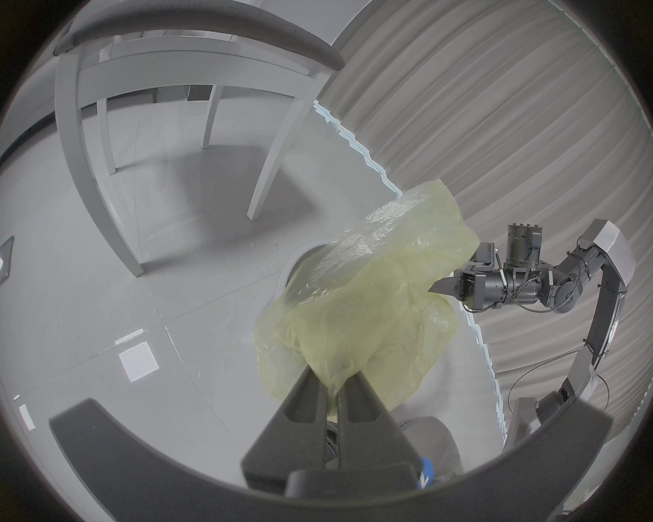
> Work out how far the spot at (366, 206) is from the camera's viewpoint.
35.8 inches from the camera.
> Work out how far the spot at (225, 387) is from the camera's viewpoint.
11.0 inches from the camera.
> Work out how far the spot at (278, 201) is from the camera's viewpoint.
22.8 inches from the camera.
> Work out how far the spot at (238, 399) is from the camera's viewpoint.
11.1 inches from the camera.
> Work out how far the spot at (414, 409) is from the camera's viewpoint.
19.6 inches from the camera.
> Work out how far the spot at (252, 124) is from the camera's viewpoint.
27.9 inches from the camera.
